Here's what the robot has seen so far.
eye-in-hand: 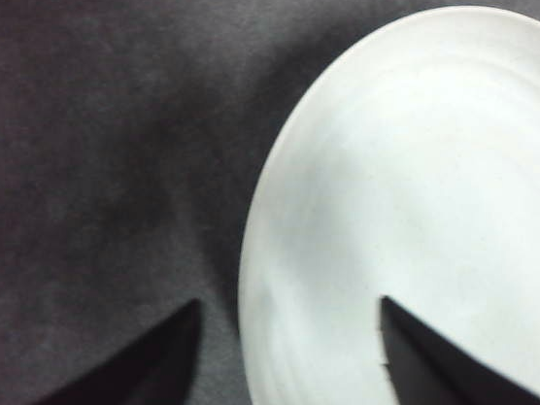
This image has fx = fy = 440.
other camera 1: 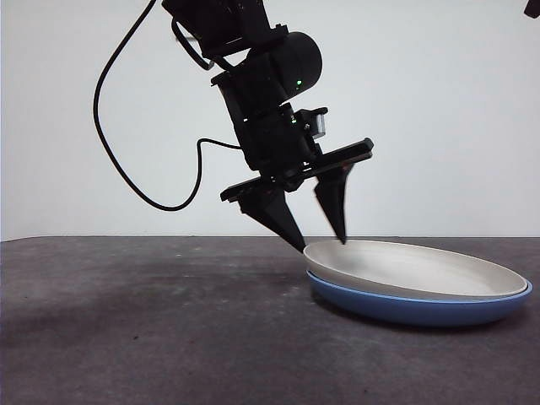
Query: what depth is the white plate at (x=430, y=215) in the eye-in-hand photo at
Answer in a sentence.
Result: The distance between the lens and the white plate at (x=430, y=215) in the eye-in-hand photo is 187 mm.
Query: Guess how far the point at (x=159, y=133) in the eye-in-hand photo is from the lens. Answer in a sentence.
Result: Seen from the camera, the point at (x=159, y=133) in the eye-in-hand photo lies at a depth of 170 mm.
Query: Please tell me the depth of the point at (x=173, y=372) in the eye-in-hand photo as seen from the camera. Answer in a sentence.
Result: The camera depth at the point at (x=173, y=372) in the eye-in-hand photo is 100 mm.
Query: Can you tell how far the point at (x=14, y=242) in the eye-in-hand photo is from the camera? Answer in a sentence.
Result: Along the camera's viewing axis, the point at (x=14, y=242) in the eye-in-hand photo is 157 mm out.
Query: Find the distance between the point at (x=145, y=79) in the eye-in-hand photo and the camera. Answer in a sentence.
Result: From the lens, the point at (x=145, y=79) in the eye-in-hand photo is about 171 mm away.
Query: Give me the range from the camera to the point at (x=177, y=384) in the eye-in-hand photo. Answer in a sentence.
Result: The point at (x=177, y=384) in the eye-in-hand photo lies at roughly 104 mm from the camera.
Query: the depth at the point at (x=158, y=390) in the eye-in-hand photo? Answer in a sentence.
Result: The depth of the point at (x=158, y=390) in the eye-in-hand photo is 93 mm.
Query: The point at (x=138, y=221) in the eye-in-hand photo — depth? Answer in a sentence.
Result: The camera's distance to the point at (x=138, y=221) in the eye-in-hand photo comes out to 166 mm.
